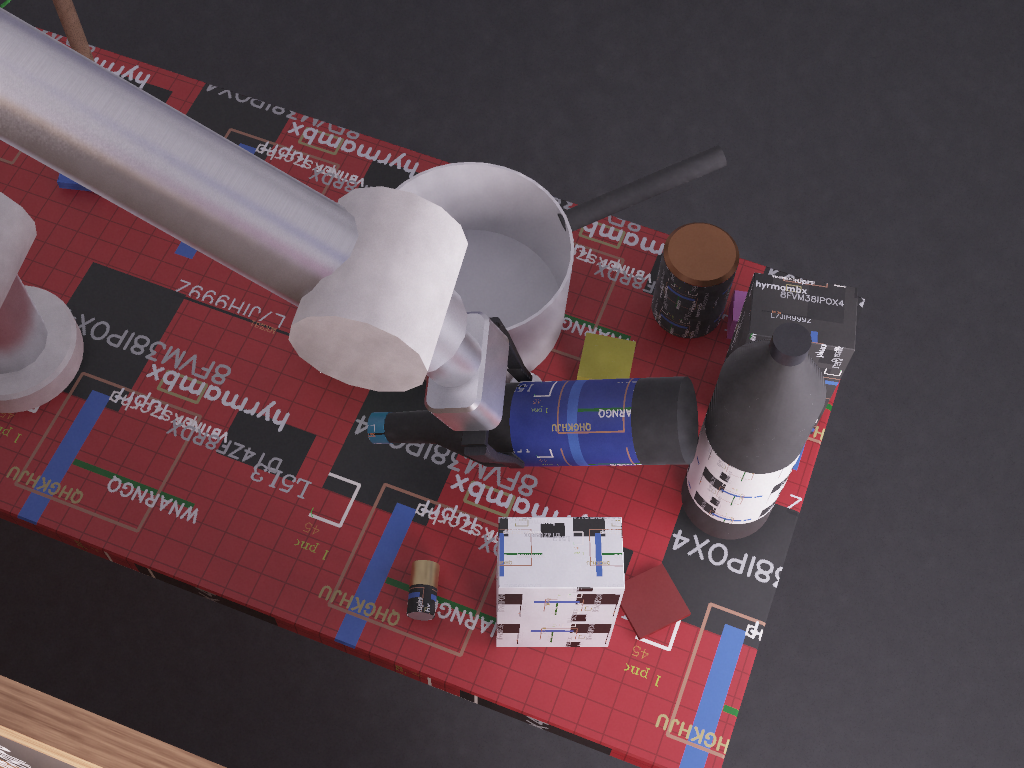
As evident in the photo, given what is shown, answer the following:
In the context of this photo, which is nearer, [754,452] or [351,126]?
[754,452]

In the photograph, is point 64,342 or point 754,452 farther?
point 64,342

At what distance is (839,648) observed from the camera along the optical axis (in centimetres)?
187.1

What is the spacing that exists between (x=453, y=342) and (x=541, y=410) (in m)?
0.203

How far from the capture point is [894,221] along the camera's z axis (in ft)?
7.225

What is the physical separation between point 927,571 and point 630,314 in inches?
30.38

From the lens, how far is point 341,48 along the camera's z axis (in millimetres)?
2343

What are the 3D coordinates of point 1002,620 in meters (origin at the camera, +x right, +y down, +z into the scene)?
(0.684, 0.330, 1.895)

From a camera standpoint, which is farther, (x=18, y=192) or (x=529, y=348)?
(x=18, y=192)

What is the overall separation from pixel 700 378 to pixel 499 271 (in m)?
0.238

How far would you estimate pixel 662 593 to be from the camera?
4.148ft

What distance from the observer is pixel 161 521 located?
4.244 feet

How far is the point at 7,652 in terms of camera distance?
1.842 m

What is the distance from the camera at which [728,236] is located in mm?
1326

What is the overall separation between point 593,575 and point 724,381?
0.624 ft

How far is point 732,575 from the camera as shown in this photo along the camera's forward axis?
1281 millimetres

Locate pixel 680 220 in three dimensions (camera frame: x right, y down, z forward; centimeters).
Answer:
(27.2, -26.4, 219.4)

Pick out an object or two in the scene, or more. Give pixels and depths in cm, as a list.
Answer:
- battery [423,590]: 124.1 cm
